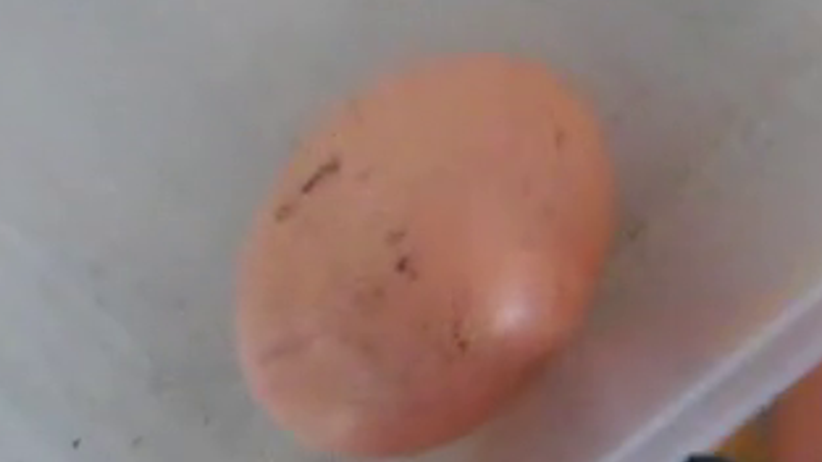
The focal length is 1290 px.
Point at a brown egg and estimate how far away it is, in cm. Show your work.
Position in the image: (432, 234)
Edge pixels: (267, 408), (577, 98)
Span in pixels = sqrt((577 - 267)^2 + (408 - 98)^2) = 438 px
Real span ≈ 5.3 cm
Distance from the camera = focal length * real span / span in pixels = 1290 * 5.3 / 438 = 15.6 cm
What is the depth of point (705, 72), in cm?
17.8
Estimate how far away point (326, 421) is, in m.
0.15
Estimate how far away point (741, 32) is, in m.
0.18
